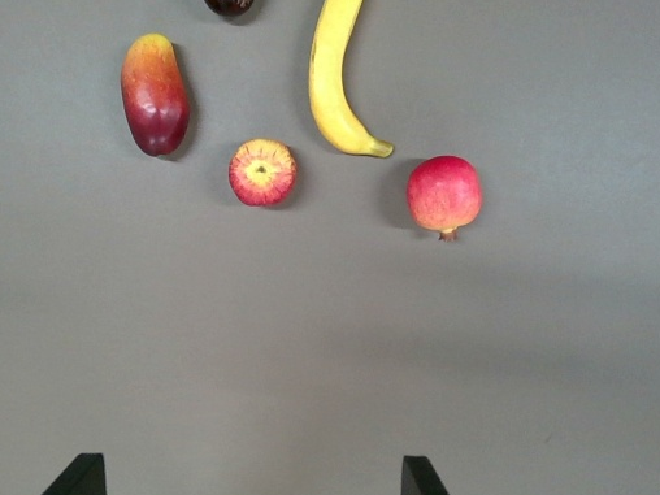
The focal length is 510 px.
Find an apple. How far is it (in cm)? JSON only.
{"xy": [261, 168], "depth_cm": 50.8}
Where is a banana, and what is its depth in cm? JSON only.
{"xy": [337, 120], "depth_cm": 51.9}
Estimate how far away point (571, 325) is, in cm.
58.7
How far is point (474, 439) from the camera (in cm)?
62.5
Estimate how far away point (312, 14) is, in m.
0.533
